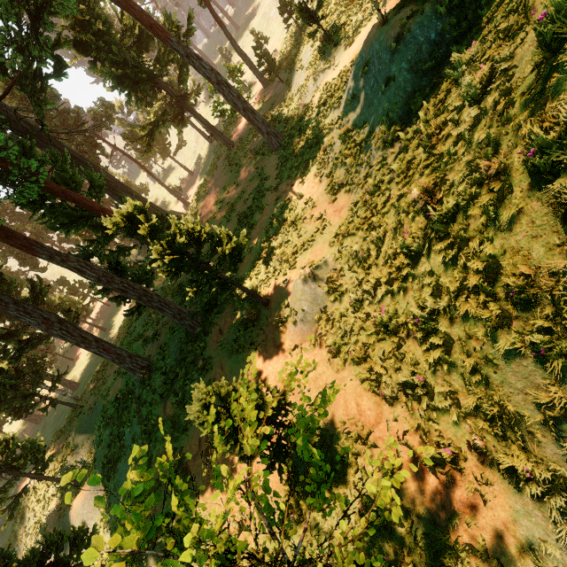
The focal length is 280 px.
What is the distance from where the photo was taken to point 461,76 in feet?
19.9

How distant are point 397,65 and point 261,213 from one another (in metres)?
9.82

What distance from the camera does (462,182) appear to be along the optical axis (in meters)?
4.81

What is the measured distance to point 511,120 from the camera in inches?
146

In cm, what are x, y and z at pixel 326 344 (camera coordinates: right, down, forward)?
(130, 183, 855)

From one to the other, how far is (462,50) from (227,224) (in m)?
16.1

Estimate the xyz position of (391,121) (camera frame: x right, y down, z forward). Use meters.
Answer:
(3.39, -5.09, 8.92)

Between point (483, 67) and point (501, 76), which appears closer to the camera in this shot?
point (501, 76)

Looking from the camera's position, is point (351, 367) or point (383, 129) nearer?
point (351, 367)

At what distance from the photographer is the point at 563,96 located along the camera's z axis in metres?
2.79

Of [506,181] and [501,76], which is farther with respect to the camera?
[501,76]

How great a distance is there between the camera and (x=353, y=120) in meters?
11.8

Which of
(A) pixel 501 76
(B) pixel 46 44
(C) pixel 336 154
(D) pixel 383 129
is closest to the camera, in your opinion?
(A) pixel 501 76

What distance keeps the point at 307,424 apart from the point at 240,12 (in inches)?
3436

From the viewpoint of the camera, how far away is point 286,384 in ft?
11.5

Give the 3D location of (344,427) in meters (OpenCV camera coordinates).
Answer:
(1.49, 3.54, 6.96)

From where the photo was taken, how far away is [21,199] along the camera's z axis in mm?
9727

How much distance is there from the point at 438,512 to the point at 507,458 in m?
1.90

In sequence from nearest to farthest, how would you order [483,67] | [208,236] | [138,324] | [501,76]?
[501,76] < [483,67] < [208,236] < [138,324]

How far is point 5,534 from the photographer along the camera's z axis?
2483 cm

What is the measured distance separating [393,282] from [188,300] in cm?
1424

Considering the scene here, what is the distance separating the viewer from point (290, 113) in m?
21.8

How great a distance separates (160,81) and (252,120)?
39.5 ft
